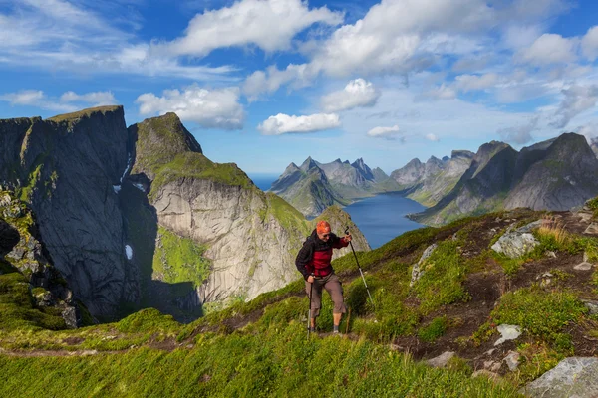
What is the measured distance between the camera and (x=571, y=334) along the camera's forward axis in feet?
27.0

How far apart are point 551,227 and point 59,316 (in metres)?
54.1

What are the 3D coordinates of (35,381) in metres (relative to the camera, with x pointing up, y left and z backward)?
(-10.77, 15.52, -17.89)

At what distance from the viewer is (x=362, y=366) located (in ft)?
27.8

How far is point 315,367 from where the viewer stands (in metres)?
9.43

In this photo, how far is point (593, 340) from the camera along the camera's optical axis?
311 inches

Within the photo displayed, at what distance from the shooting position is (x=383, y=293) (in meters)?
15.5

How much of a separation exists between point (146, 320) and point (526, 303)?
26979 millimetres

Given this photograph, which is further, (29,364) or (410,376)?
(29,364)

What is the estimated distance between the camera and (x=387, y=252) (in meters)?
27.0

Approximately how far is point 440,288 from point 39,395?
21.2 metres

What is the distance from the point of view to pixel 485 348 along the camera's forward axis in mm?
9344

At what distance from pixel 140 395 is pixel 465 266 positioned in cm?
1547

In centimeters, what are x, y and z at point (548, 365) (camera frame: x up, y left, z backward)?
(-412, -616, -749)

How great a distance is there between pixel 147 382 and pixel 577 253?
19.1m

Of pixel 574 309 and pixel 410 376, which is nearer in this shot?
pixel 410 376

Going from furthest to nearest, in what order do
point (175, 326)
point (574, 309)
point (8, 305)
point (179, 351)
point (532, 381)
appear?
point (8, 305) → point (175, 326) → point (179, 351) → point (574, 309) → point (532, 381)

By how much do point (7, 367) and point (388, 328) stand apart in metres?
26.0

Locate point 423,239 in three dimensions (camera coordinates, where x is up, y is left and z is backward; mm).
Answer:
(-3437, -10565, -25875)

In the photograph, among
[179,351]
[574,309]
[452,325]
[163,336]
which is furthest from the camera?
[163,336]

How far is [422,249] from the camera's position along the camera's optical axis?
22797 mm

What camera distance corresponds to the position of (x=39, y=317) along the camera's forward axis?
119 feet

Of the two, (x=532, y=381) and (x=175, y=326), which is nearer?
(x=532, y=381)
